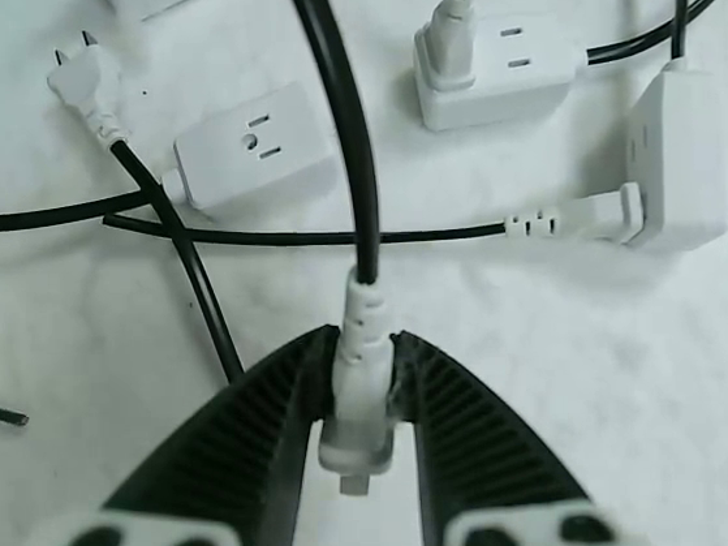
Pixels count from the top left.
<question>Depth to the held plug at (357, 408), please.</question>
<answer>~4.8 inches</answer>
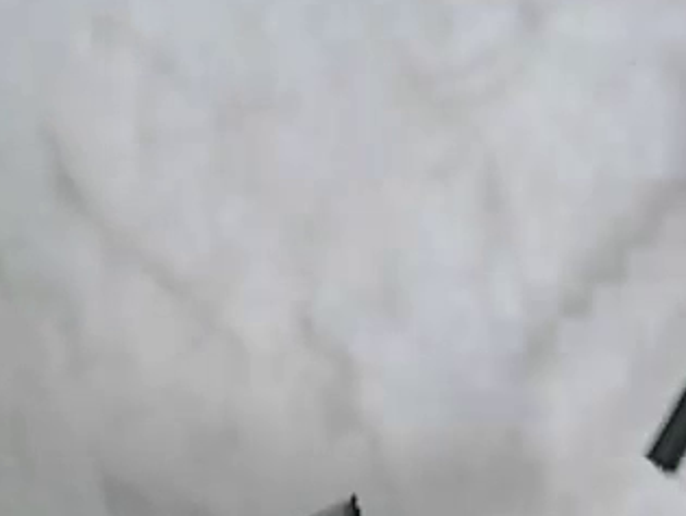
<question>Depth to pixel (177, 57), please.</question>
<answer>~5.9 inches</answer>
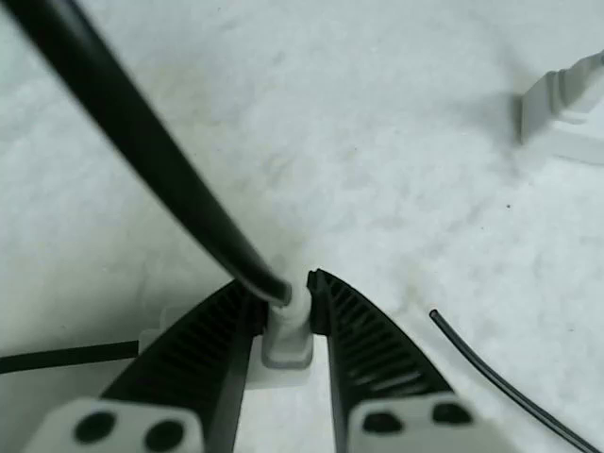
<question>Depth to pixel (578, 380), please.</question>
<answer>~6.2 inches</answer>
